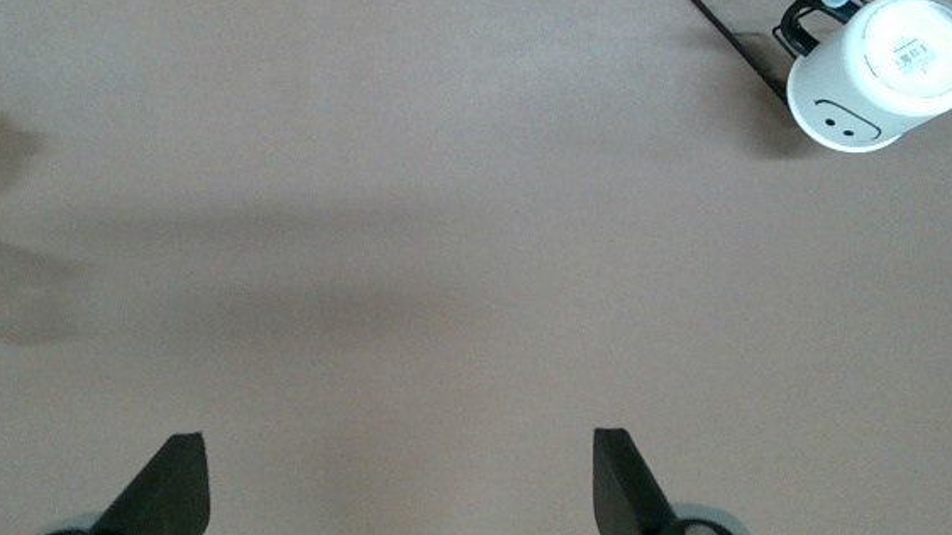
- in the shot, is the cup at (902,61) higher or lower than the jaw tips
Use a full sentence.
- The cup at (902,61) is higher in the shot.
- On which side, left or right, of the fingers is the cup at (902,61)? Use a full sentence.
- To center on the cup at (902,61), the arm must translate right.
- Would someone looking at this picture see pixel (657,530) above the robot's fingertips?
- No.
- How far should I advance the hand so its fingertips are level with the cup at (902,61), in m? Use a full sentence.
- The cup at (902,61) lies ahead of the gripper tips, along the gripper axis, by 0.27 metres.
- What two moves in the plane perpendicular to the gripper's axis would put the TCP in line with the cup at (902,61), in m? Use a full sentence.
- In the gripper's own frame, pointing the fingers straight at the cup at (902,61) calls for a shift of 0.31 metres to the right and 0.12 metres up.
